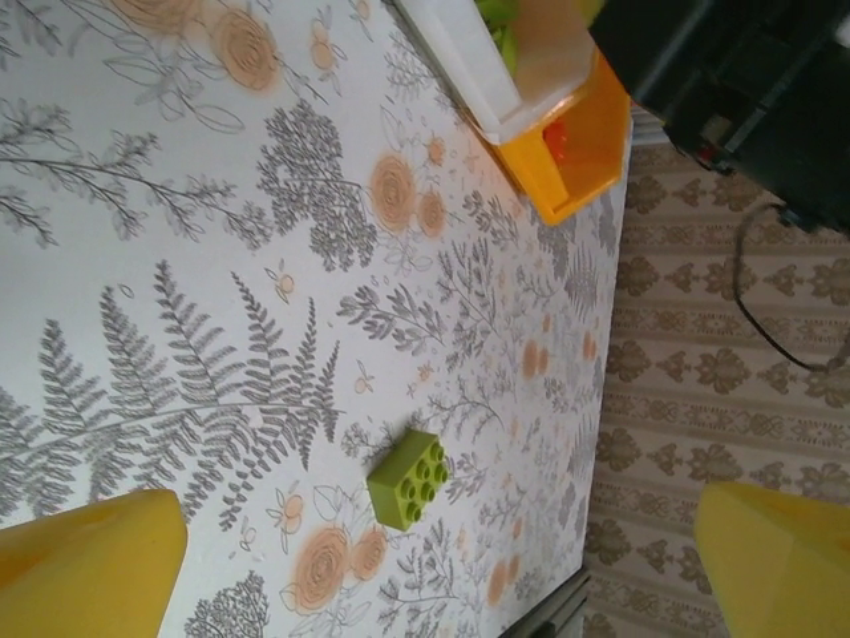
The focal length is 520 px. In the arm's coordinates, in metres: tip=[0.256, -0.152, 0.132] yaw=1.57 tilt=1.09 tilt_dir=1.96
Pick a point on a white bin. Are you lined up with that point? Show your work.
White bin: pixel (485, 61)
Spot straight below the gripper: (87, 419)
Offset right in the picture ~ 0.182 m
Offset up in the picture ~ 0.150 m
Picture right, in the arm's axes = (cos(yaw), sin(yaw)) = (cos(1.57), sin(1.57)) = (0.001, 1.000)
Picture up, in the arm's axes = (-sin(yaw), cos(yaw)) = (-1.000, 0.001)
Move = offset right * picture right + offset up * picture up = 0.182 * (0.001, 1.000) + 0.150 * (-1.000, 0.001) = (-0.150, 0.182) m
Target = tip + move = (0.256, -0.152) + (-0.150, 0.182) = (0.106, 0.030) m
Distance to move = sqrt((-0.150)**2 + 0.182**2) = 0.236 m
Lined up (within 0.02 m)? 0.236 >= 0.02, so no
